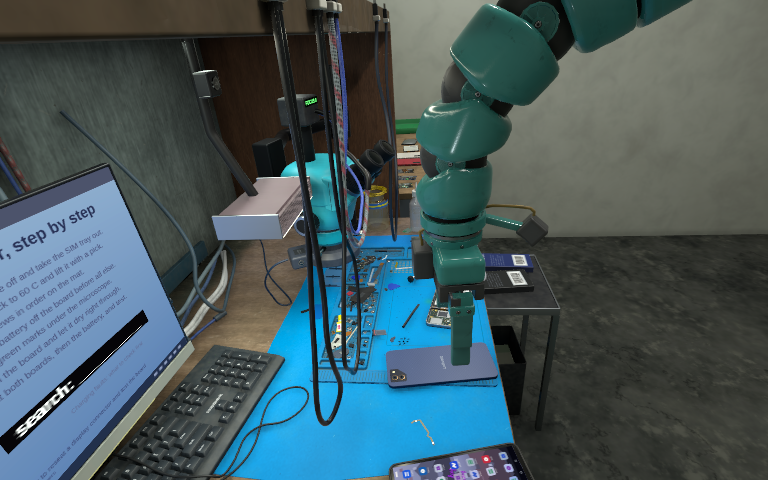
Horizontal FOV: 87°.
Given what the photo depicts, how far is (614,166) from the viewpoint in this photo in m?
2.399

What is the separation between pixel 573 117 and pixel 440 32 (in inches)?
35.02

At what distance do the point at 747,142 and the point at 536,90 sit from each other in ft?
9.032

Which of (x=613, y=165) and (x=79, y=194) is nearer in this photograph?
(x=79, y=194)

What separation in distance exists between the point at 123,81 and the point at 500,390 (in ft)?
2.920

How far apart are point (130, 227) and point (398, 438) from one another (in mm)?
460

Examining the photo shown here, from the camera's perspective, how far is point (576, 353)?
170.9 centimetres

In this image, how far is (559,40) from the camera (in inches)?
12.40

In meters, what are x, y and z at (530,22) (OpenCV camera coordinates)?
(0.112, -0.167, 0.309)

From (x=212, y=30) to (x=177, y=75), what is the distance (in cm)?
93.6

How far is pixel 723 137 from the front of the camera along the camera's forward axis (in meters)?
2.268

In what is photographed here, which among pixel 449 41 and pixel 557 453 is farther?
pixel 449 41

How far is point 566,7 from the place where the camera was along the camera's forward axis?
295mm

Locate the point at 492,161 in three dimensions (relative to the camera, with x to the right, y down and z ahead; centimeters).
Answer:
(66.0, -47.8, 245.6)

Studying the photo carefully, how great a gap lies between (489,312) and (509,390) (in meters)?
0.394

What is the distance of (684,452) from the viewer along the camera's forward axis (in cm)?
129.4

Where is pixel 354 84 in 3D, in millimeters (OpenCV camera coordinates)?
(-77, -407, 1057)

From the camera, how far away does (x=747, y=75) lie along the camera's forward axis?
2.119 m

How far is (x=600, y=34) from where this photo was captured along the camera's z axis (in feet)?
1.002

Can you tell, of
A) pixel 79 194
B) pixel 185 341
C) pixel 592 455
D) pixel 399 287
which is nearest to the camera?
pixel 79 194

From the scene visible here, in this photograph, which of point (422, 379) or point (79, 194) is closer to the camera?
point (79, 194)

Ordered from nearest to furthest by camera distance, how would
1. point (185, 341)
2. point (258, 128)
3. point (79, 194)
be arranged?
point (79, 194)
point (185, 341)
point (258, 128)

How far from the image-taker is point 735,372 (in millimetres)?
1564
